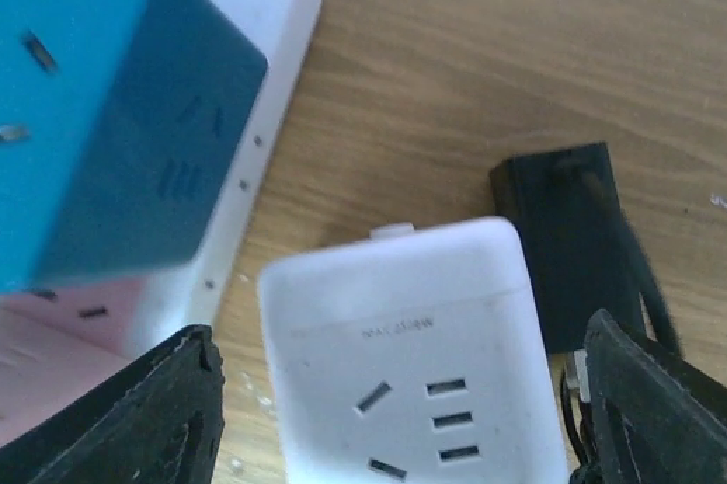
Of the left or right border of the picture, which does the black plug block at pixel (566, 233) sit away from? -> left
Listing the black plug block at pixel (566, 233) and the white cube socket by position from left to right, someone accidentally reversed the order. Which ended up first, the white cube socket or the black plug block at pixel (566, 233)? -> the black plug block
